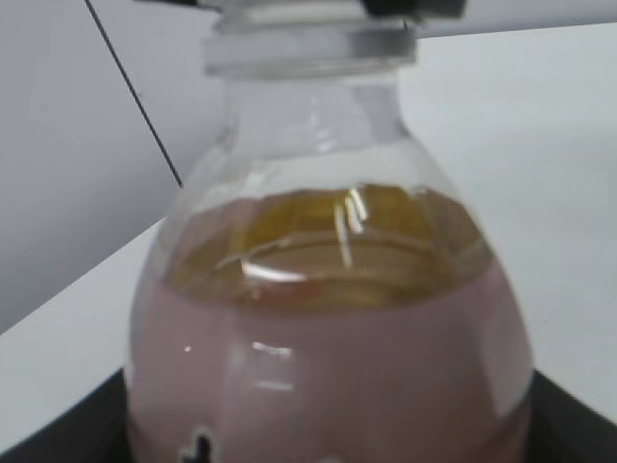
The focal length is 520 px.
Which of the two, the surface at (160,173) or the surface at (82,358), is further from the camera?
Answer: My answer is the surface at (160,173).
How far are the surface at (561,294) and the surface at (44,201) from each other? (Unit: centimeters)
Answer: They're about 44.6 centimeters apart.
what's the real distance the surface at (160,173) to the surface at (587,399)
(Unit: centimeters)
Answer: Around 47.7 centimeters.
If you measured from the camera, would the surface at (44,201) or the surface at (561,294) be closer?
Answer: The surface at (561,294) is nearer.
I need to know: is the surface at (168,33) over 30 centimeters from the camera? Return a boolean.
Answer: True
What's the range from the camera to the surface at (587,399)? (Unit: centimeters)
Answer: Somewhere near 22.3 centimeters.
